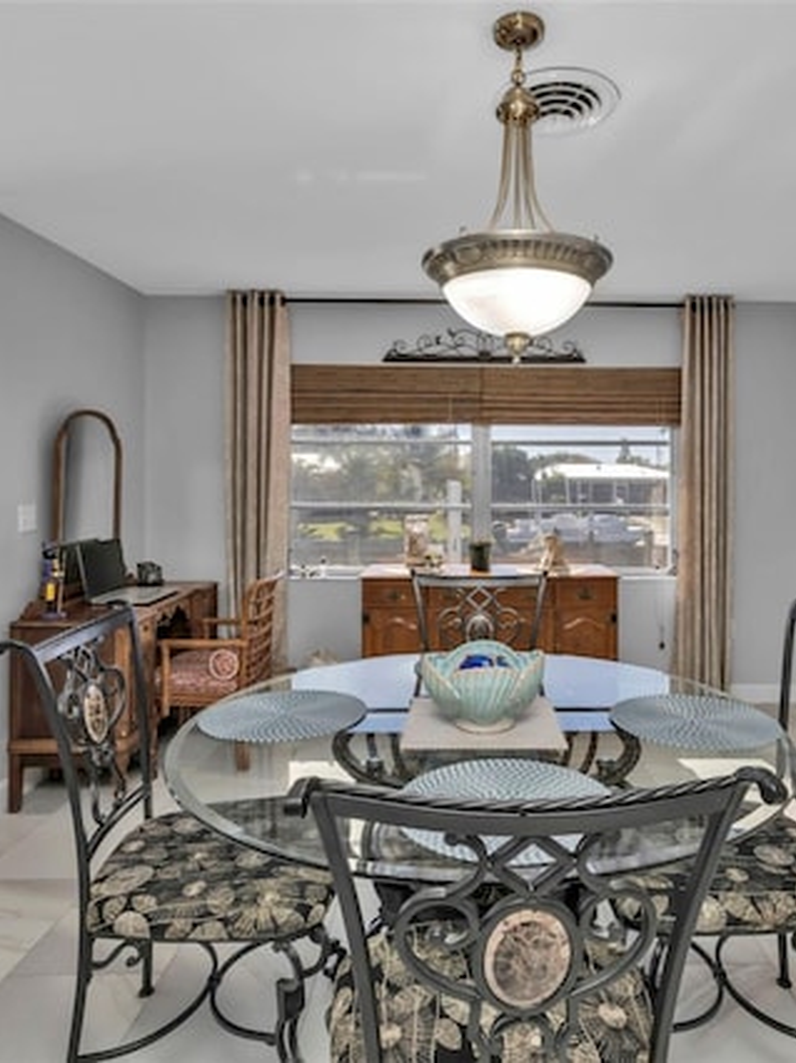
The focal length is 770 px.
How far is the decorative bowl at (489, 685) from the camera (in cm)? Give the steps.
Edges: (419, 682), (543, 682)
Real size ~ 29.6 cm
Apparent size = 543 - 419 = 124 px
Depth = focal length * real size / apparent size = 770 * 29.6 / 124 = 183.8 cm
